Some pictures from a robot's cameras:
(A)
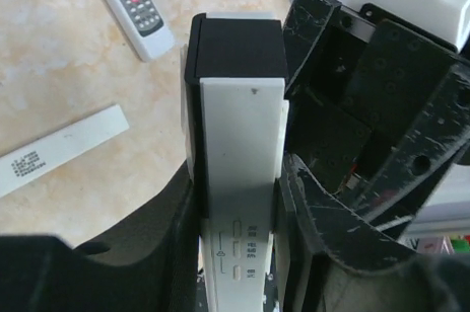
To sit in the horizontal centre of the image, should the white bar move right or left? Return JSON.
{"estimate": "right"}

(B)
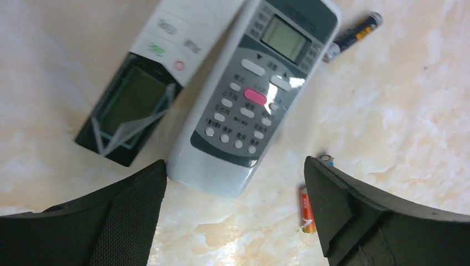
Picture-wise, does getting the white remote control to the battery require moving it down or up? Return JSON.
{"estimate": "down"}

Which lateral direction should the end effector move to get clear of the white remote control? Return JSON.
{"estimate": "left"}

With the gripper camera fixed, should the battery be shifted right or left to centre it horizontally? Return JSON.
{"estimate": "left"}

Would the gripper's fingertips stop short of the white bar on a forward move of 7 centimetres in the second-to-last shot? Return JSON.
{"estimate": true}

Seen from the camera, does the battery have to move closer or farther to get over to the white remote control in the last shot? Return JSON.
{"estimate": "closer"}

